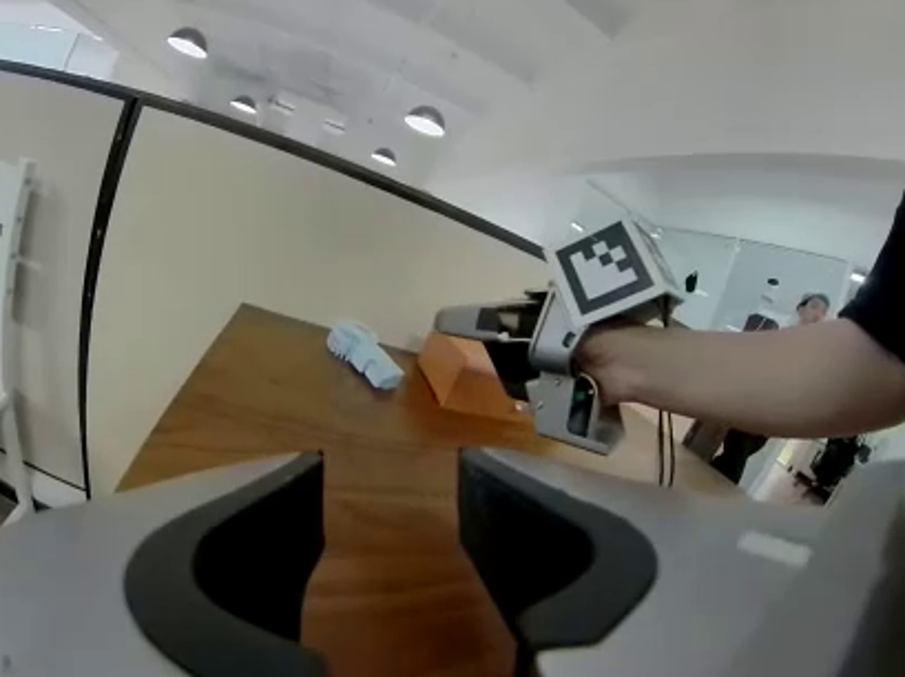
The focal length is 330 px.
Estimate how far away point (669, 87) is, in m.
1.945
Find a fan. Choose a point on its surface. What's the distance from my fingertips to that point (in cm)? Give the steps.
Where the fingertips would meet: pixel (429, 447), depth ≈ 11.0 cm
Fan: pixel (363, 355), depth ≈ 45.5 cm
Ahead = object depth - fingertip depth = 45.5 - 11.0 = 34.5 cm
Right of the fingertips ≈ -6.6 cm
Down from the fingertips ≈ 3.2 cm
Total distance = sqrt(ahead^2 + right^2 + down^2) = sqrt(34.5^2 + (-6.6)^2 + 3.2^2) = 35.3 cm
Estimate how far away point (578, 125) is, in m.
2.990
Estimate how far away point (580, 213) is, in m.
3.764
